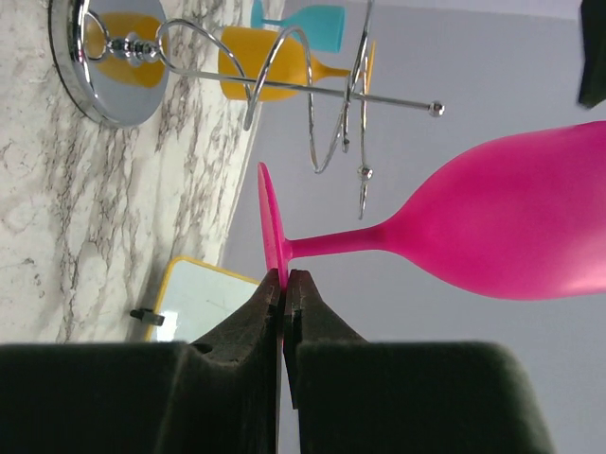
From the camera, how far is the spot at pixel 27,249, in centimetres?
roughly 29.8cm

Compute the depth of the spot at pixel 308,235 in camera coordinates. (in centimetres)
roughly 79.7cm

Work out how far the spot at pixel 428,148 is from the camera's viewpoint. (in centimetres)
roughly 81.5cm

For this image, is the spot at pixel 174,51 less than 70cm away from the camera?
yes

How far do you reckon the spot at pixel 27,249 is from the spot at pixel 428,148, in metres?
roughly 0.741m

